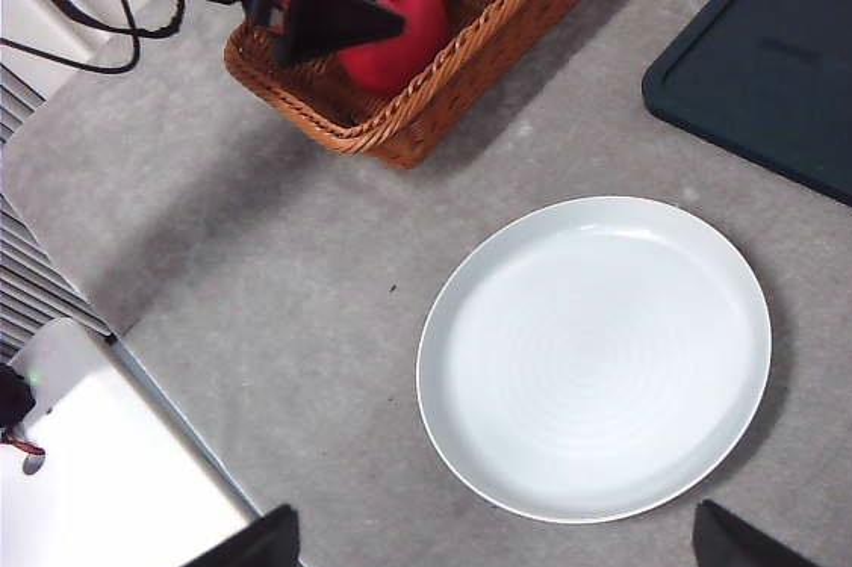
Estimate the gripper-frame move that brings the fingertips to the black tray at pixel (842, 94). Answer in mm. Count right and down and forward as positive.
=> 190, -73, 301
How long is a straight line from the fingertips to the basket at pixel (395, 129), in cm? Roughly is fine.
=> 34
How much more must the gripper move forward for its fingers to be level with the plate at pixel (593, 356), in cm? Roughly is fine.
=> 24
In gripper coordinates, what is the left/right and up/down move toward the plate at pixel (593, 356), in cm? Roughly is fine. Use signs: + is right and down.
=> 5, 6
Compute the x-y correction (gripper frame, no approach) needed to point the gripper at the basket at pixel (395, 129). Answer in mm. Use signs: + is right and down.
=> -61, -53
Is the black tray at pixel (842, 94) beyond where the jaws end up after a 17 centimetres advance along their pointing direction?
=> Yes
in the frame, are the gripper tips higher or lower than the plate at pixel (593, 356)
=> Lower
